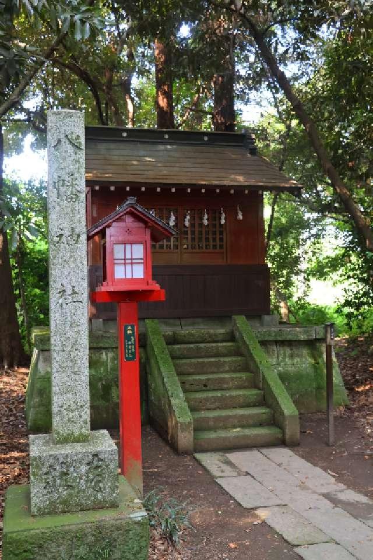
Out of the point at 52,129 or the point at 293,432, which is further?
the point at 293,432

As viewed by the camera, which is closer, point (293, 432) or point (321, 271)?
point (293, 432)

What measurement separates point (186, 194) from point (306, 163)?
7624mm

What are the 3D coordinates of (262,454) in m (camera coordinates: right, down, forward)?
(1.08, 2.48, 7.81)

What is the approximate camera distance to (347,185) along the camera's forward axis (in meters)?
15.5

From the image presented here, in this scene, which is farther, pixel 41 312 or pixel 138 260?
pixel 41 312

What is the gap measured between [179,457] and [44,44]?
39.6 ft

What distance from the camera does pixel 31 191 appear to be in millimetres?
17969

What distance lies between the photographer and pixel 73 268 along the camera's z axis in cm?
459

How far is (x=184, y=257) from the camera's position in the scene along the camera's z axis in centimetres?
1123

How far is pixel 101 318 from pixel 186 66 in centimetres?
654

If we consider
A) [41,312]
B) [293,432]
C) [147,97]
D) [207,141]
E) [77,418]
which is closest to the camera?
[77,418]

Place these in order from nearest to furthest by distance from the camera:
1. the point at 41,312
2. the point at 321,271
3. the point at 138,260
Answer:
the point at 138,260
the point at 41,312
the point at 321,271

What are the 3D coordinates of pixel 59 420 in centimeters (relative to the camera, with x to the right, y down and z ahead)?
(-103, 114, 447)

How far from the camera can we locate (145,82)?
937 inches

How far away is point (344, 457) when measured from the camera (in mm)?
7836

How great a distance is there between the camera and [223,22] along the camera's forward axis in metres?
14.0

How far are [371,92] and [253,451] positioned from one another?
774 cm

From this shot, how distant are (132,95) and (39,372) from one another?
14345 millimetres

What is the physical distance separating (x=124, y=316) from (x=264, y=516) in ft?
8.78

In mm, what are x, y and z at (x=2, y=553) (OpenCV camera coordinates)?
(-1303, 1936, 3896)

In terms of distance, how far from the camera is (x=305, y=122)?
10758mm

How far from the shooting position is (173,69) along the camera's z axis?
43.5ft
